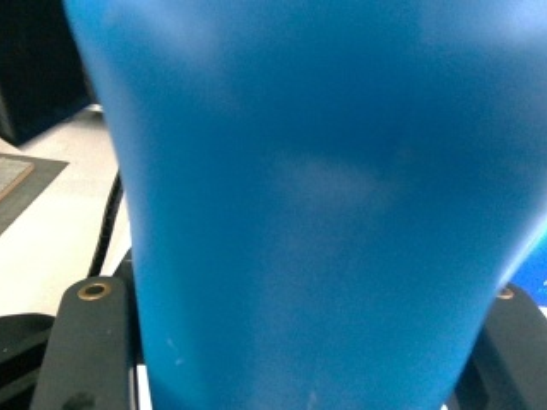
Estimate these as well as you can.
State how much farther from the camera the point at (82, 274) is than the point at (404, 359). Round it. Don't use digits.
Ninety-eight centimetres
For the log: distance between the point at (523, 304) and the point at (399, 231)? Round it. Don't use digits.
Five centimetres
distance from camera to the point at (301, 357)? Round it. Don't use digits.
Six centimetres
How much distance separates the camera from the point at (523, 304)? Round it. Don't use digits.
Eight centimetres
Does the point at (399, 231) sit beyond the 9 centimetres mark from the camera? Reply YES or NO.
NO
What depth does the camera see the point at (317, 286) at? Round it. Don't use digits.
Six centimetres
